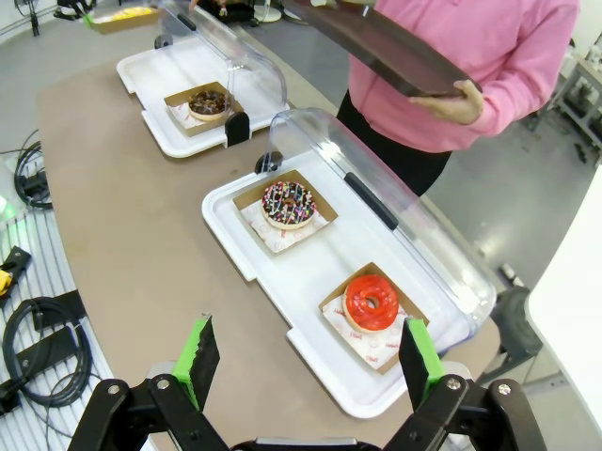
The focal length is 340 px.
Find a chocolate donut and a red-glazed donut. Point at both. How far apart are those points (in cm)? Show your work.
Chocolate donut: at (289, 206), depth ≈ 58.6 cm
Red-glazed donut: at (371, 304), depth ≈ 52.5 cm
Gap across the image ≈ 20.7 cm
Depth gap = 58.6 - 52.5 = 6.1 cm
Straight-line distance = √(gap across the image² + depth gap²) = √(20.7² + 6.1²) = 21.6 cm
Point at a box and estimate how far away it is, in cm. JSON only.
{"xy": [371, 268], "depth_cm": 55.6}
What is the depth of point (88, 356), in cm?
54.2
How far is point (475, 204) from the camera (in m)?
2.105
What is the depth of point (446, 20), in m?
0.506
